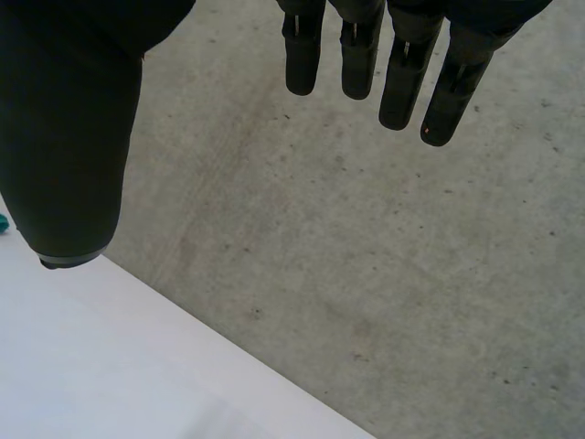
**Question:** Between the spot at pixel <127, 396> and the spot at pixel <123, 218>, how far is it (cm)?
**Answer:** 41.2

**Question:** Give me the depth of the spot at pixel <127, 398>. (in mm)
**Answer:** 413

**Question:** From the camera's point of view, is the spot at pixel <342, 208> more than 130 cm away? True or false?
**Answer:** false

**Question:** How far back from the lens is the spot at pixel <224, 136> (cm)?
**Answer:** 70.4

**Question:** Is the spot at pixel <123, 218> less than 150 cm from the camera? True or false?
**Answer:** true

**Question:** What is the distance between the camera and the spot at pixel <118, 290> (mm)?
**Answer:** 637

